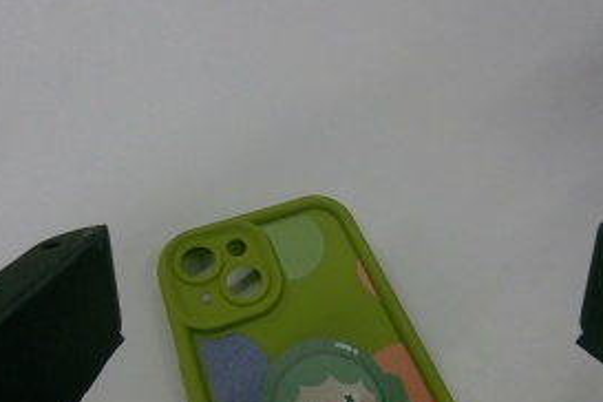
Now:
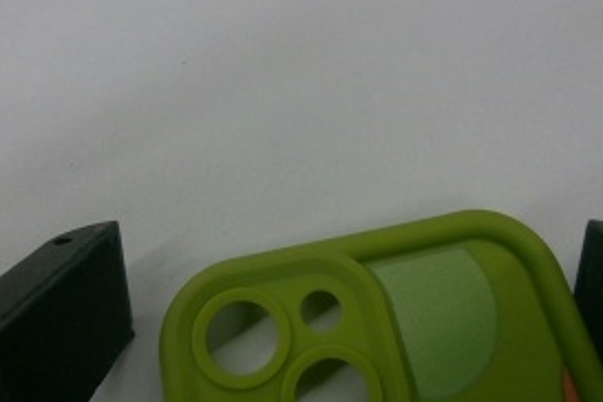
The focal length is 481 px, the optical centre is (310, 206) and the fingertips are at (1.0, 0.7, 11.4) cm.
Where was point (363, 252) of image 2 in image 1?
[257, 219]
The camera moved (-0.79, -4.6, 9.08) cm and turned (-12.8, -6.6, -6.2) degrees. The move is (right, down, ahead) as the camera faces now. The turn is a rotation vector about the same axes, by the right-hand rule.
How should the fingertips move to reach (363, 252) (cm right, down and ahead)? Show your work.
In image 1: (257, 219)
Lens distortion: small
With the camera's turn undone = (257, 219) rotated by (12.8, 6.6, 6.2) degrees = (317, 108)
Shift in y = 108 − 252 = -144 px
Pixels from centre = 108 − 206 = -98 px
Depth = (focal length × move down − pixels from centre × move ahead) / shift = (481 × (-4.6) − (-98) × 9.08) / (-144) = (-2212.6 − (-889.84)) / (-144) = -1322.76 / (-144) = 9.2 cm
Right of the camera = (x − centre x) × depth / focal length = (363 − 310) × 9.2 / 481 = 1.0 cm
Down from the camera = (y − centre y) × depth / focal length = (252 − 206) × 9.2 / 481 = 0.9 cm
Offset = (right, down, depth) − fingertips = (1.0, 0.9, 9.2) − (1.0, 0.7, 11.4) = (0.0, 0.2, -2.2) cm
Between the fingers? yes
